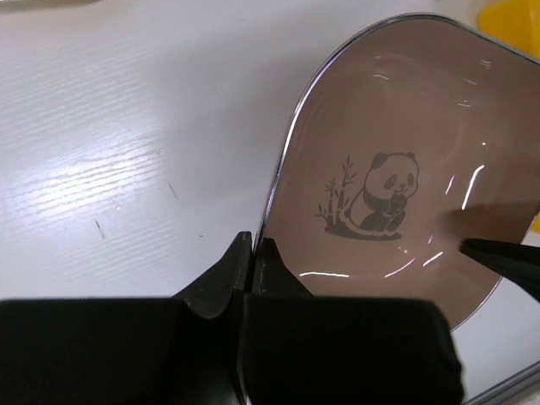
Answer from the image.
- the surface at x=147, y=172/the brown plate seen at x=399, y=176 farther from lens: the surface at x=147, y=172
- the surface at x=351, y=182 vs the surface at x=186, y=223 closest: the surface at x=351, y=182
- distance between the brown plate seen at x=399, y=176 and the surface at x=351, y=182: 1in
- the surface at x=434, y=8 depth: 11in
